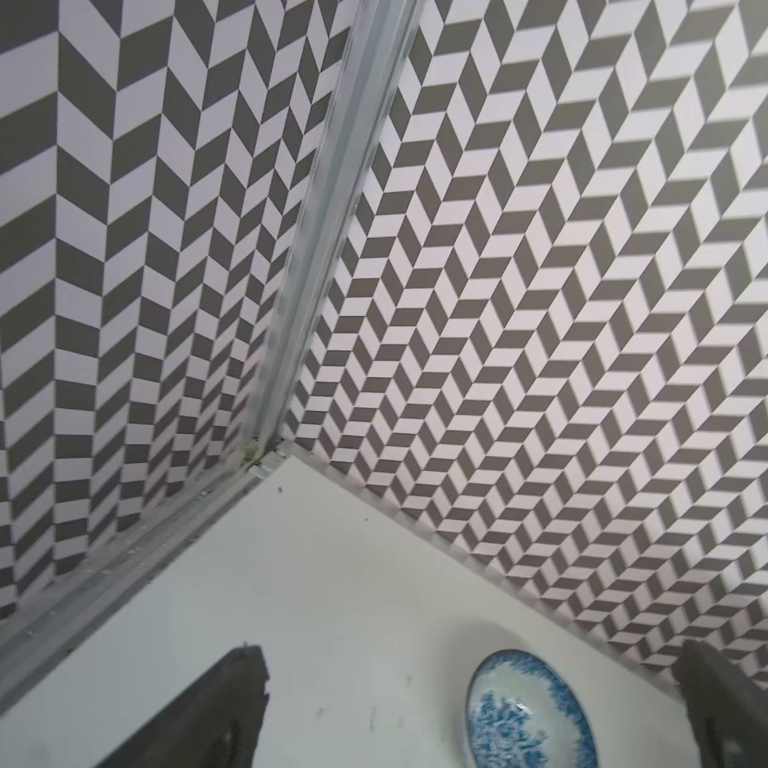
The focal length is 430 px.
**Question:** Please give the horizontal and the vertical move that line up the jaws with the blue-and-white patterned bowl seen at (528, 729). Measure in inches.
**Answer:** 2.8 right, then 12.4 down

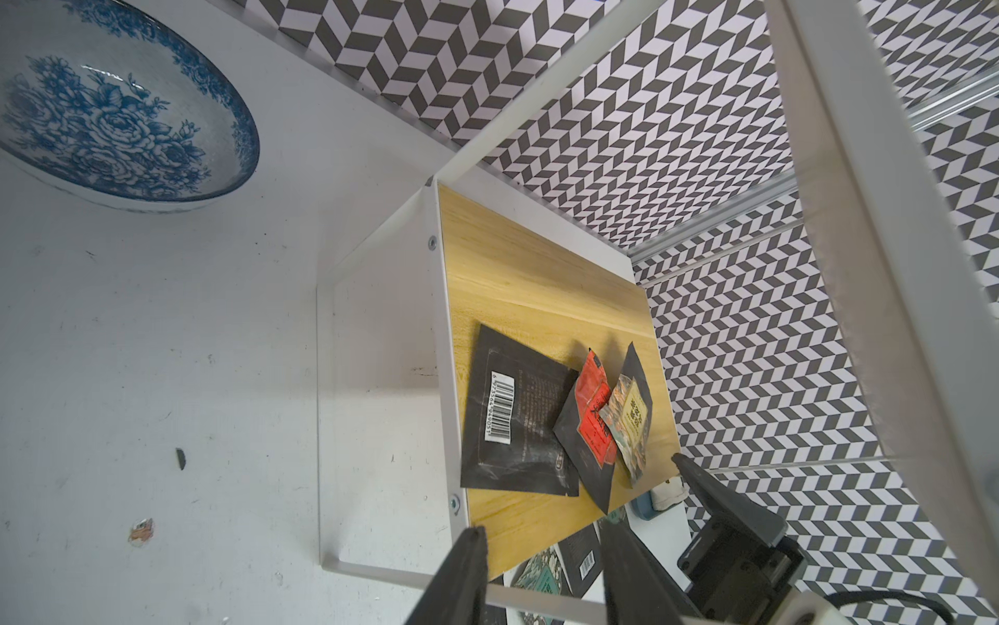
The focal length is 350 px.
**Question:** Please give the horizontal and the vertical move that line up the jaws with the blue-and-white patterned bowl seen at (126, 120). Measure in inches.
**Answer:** 9.7 left, then 3.9 up

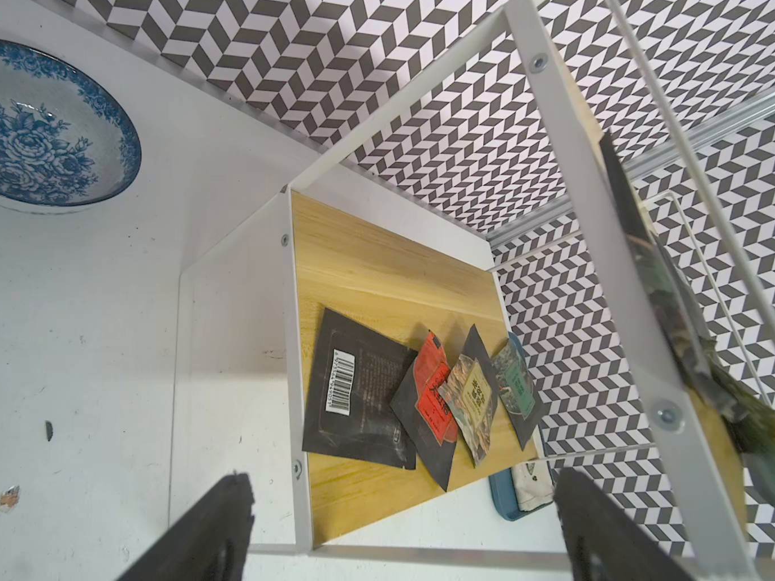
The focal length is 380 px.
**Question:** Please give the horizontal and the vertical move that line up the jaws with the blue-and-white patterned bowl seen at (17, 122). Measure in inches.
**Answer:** 10.5 left, then 1.9 up

